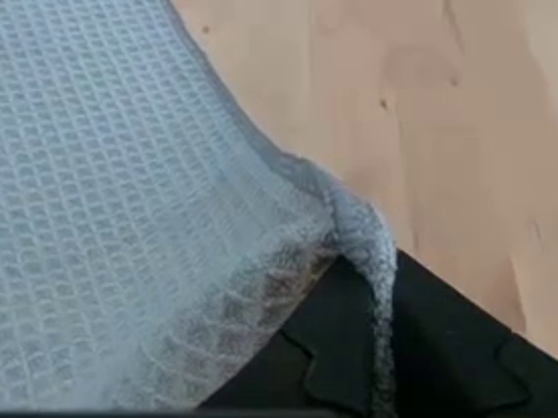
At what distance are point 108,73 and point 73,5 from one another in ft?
0.175

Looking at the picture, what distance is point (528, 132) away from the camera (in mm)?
351

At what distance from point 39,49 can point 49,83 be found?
0.024 m

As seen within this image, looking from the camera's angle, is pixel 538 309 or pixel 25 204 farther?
pixel 538 309

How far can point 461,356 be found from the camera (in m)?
0.069

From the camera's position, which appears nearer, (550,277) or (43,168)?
(43,168)

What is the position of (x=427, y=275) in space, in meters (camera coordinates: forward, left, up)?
(0.095, -0.022, -0.010)

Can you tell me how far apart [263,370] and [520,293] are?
24.7cm

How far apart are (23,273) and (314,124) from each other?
0.153 m

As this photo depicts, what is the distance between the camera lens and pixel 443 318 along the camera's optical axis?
7.9cm

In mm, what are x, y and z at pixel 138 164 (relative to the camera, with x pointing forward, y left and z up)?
(271, 58, 19)

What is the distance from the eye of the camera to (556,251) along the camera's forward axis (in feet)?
1.004

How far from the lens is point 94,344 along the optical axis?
219mm

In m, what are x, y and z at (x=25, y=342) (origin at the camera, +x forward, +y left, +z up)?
(0.217, 0.082, -0.043)

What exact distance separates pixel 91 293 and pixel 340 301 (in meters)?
0.164

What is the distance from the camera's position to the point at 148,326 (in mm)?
221

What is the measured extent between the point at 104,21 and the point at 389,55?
0.155m

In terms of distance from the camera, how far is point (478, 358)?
0.068 m

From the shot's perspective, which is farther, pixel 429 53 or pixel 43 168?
pixel 429 53

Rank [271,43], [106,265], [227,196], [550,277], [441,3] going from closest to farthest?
1. [106,265]
2. [227,196]
3. [550,277]
4. [271,43]
5. [441,3]

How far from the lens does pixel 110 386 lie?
20.8cm

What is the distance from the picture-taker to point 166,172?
27.2cm

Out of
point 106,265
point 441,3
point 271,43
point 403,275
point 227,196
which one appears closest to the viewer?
point 403,275
